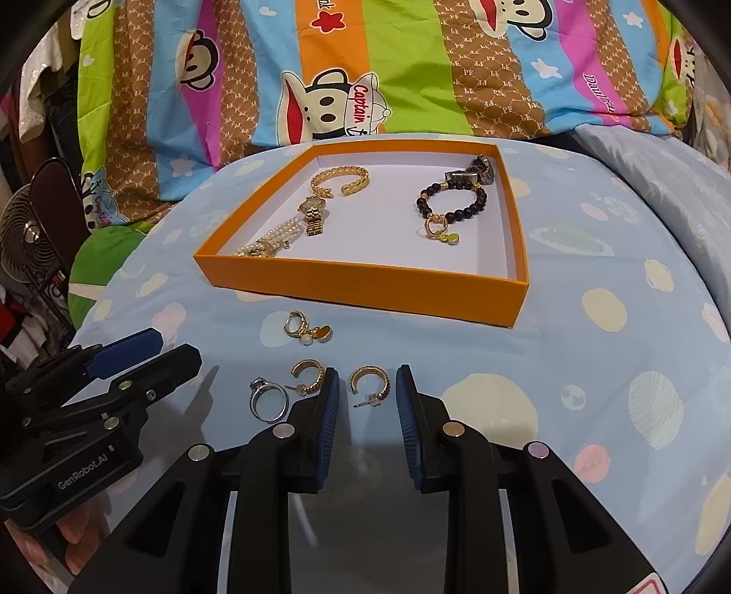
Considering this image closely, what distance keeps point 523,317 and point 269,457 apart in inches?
5.35

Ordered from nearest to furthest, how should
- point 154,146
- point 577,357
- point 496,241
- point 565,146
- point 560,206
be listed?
point 577,357 → point 496,241 → point 560,206 → point 565,146 → point 154,146

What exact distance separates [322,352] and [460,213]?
0.461 feet

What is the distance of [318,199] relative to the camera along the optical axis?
0.226m

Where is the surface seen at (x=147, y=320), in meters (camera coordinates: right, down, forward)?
(-0.188, 0.011, 0.188)

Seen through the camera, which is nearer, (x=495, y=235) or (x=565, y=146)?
(x=495, y=235)

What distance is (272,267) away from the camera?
0.153 m

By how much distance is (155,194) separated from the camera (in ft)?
1.526

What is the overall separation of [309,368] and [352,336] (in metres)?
0.028

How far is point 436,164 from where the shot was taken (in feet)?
0.869

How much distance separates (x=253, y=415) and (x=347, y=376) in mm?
52

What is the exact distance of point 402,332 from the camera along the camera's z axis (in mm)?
143

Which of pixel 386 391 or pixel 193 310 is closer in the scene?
pixel 386 391

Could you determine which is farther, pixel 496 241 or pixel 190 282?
pixel 190 282

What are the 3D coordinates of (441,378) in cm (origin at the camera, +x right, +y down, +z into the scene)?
(3.4, 3.2, 12.4)

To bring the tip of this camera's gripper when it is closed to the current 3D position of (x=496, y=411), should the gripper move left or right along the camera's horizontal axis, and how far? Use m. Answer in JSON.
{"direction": "right", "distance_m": 0.055}

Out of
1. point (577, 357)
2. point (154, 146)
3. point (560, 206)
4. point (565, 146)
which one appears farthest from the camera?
point (154, 146)

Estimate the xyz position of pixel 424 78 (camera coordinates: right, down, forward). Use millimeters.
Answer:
(102, -411, 377)

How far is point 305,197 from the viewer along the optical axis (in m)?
0.259

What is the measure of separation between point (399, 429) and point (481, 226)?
152mm

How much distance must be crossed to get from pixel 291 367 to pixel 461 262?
0.386 ft

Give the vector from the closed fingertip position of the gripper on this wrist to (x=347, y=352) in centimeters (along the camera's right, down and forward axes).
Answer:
(-1.1, -1.4, 1.2)

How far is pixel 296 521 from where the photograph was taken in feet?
0.295

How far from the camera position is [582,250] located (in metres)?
0.161

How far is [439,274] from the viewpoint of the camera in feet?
0.396

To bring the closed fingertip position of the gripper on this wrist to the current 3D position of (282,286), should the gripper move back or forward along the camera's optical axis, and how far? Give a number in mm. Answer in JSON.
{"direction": "forward", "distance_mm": 35}

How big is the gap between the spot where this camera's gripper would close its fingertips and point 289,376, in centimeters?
4.2
